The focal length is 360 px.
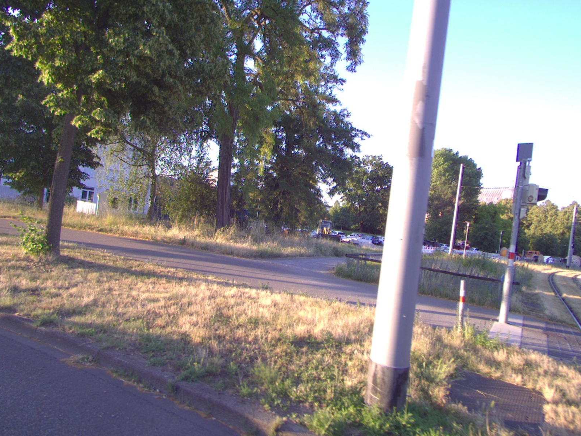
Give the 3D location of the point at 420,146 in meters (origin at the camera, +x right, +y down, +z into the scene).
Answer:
(1.04, -0.55, 2.88)

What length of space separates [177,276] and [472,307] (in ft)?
24.7

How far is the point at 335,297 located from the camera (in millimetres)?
8420

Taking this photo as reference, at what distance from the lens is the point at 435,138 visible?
295cm

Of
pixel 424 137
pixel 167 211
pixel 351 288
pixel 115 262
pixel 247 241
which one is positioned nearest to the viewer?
pixel 424 137

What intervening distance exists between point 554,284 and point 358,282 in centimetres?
1717

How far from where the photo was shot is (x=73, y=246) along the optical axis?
423 inches

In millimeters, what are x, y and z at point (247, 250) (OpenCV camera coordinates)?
(-1622, 1180, 13690)

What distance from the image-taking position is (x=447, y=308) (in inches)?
343

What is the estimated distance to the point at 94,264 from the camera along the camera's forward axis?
8.48 m

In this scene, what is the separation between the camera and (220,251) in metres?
13.5

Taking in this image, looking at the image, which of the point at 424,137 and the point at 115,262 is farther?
the point at 115,262

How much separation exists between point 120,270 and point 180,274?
1302 millimetres

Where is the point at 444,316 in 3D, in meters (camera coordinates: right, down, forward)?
(3.31, 2.04, 7.59)

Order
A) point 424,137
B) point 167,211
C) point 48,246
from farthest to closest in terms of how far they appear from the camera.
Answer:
point 167,211, point 48,246, point 424,137

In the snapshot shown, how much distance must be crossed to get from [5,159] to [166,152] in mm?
8624

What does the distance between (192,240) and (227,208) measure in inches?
137

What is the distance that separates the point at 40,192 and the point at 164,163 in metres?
6.44

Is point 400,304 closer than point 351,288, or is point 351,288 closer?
point 400,304

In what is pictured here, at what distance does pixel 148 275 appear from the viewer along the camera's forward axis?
8.02 m

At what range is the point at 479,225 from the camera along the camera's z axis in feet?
243

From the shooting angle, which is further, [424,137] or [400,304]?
[400,304]

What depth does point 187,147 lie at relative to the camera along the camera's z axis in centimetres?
2396
